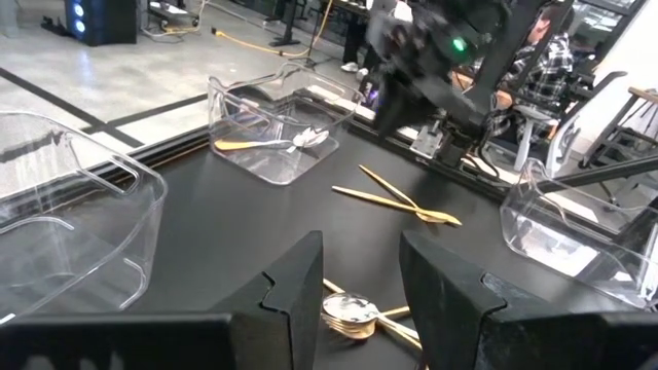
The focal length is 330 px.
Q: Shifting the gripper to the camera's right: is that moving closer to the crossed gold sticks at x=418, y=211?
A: Yes
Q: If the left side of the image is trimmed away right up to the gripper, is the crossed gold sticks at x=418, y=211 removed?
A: No
